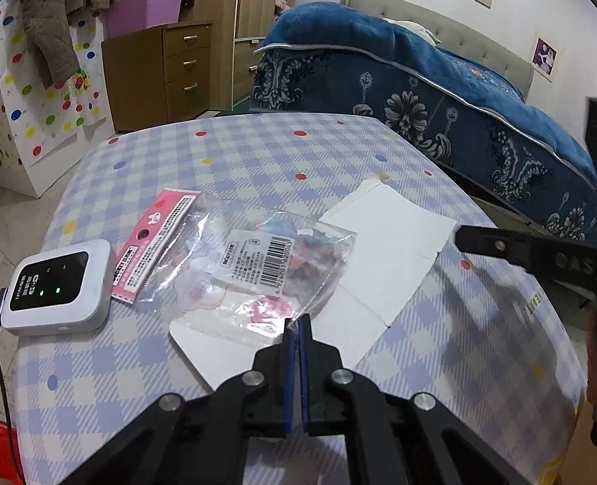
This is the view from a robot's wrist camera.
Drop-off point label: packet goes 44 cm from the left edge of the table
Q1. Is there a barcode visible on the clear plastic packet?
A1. Yes, there is a barcode on the white label of the packet.

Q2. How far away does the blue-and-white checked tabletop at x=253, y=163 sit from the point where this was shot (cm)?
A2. 23.4 centimeters

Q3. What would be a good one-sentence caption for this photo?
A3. A black gripper reaches over a checked tabletop holding a clear plastic packet and a small white device in a bedroom.

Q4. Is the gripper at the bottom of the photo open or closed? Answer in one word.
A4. Closed

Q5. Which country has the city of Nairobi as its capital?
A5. Kenya

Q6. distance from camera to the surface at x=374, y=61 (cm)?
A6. 40.0 centimeters

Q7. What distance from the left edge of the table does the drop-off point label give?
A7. The label gives a distance of 44 cm.

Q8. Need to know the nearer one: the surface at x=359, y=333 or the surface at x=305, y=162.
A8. the surface at x=359, y=333

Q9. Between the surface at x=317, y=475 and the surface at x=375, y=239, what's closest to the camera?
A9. the surface at x=317, y=475

